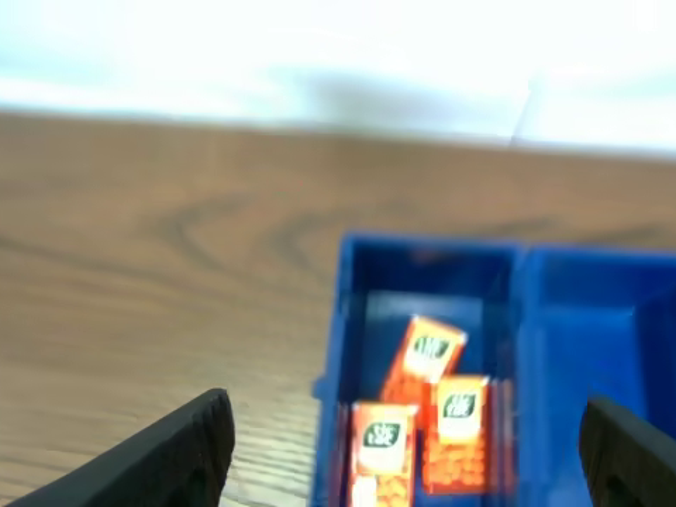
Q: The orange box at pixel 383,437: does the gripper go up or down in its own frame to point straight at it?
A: down
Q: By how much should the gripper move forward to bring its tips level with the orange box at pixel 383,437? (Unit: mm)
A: 106 mm
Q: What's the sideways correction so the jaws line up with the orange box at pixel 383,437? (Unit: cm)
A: left by 1.4 cm
